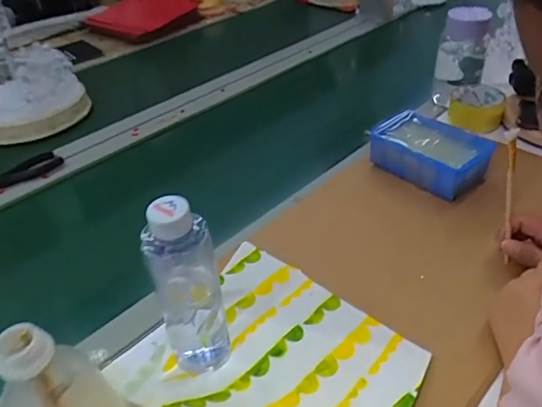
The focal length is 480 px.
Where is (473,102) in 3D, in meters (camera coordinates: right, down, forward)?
(0.335, -0.167, 0.798)

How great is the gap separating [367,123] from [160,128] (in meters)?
0.64

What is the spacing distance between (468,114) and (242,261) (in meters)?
0.46

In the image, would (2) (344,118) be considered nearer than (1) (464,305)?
No

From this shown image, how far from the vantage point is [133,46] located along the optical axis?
1.15 meters

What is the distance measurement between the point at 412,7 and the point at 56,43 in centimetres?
91.7

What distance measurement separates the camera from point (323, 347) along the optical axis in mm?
467

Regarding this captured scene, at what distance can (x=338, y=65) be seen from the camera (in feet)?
3.73

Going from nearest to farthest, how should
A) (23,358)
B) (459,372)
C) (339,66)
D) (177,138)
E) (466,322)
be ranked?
(23,358) < (459,372) < (466,322) < (177,138) < (339,66)

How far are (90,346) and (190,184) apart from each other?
436 mm

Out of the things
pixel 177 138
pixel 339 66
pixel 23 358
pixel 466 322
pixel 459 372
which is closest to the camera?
pixel 23 358

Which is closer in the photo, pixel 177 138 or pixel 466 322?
pixel 466 322

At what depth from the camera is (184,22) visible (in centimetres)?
113.2

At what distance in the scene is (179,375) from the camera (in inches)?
17.32

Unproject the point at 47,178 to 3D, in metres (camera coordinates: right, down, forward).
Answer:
(-0.338, -0.037, 0.728)

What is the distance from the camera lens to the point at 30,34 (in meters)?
1.15

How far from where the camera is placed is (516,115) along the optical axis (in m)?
0.76

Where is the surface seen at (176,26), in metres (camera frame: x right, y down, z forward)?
(-0.223, -0.419, 1.140)

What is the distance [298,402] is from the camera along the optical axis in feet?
1.34

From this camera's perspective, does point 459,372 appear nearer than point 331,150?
Yes

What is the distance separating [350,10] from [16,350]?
3.835 ft

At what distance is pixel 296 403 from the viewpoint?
409 millimetres

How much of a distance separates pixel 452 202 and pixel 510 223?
0.12 meters
